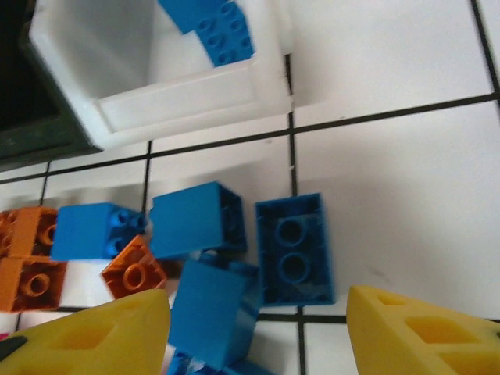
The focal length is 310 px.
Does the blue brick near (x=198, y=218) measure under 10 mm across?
No.
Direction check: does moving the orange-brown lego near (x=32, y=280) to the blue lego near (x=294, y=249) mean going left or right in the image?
Right.
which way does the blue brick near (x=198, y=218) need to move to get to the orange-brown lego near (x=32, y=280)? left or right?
Left.
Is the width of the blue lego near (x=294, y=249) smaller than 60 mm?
Yes.
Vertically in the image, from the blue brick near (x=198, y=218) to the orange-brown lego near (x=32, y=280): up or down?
Down.
